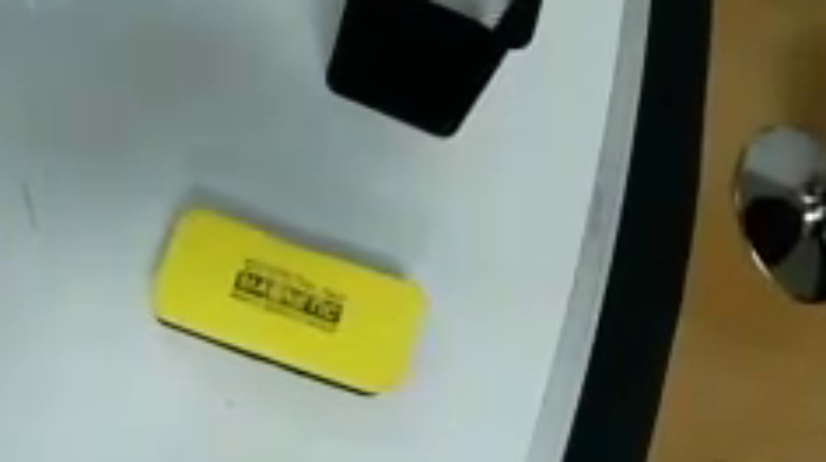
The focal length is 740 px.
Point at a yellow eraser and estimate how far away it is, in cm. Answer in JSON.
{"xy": [246, 288], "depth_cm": 29.9}
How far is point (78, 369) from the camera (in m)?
0.305
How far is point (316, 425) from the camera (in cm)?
30.9
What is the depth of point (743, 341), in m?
1.183
